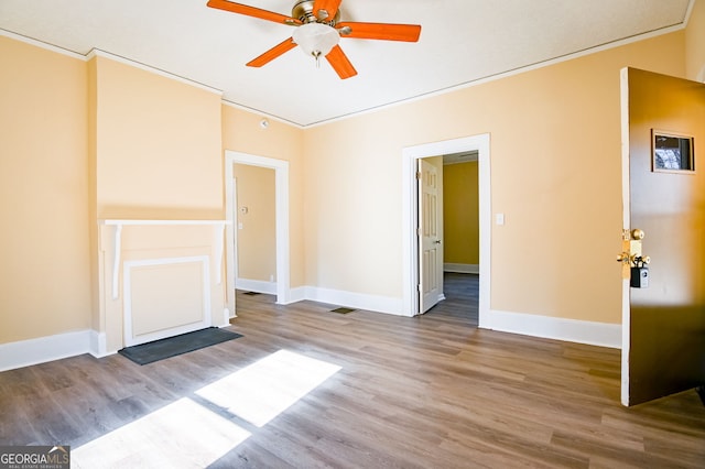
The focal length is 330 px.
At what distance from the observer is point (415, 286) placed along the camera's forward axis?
4.44 m

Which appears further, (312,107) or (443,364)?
(312,107)

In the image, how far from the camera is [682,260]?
2.18 meters

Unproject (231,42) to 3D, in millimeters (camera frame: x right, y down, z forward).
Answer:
(-1083, -1726, 2926)

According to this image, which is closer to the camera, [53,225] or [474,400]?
[474,400]

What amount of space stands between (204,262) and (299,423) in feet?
8.09

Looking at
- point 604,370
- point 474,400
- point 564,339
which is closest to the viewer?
point 474,400

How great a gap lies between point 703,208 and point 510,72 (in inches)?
85.3

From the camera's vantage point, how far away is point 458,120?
393cm

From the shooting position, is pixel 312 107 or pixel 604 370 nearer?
pixel 604 370

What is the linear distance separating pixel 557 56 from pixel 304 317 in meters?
4.11

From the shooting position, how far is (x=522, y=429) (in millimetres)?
1899

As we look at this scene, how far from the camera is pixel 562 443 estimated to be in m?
1.78

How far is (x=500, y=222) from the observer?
144 inches

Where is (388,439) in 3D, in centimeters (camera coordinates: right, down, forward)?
(20, 115, 183)

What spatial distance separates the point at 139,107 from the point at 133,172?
67cm

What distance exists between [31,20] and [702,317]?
552 cm

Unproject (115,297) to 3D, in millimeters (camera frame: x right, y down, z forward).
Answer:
(-2281, 609, 3131)

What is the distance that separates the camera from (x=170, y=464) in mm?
1645

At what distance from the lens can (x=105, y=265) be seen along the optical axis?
308 cm

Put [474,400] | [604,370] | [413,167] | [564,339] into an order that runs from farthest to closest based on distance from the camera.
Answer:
[413,167] > [564,339] > [604,370] > [474,400]

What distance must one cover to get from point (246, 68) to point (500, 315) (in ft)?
12.7

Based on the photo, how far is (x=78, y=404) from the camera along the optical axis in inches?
87.0
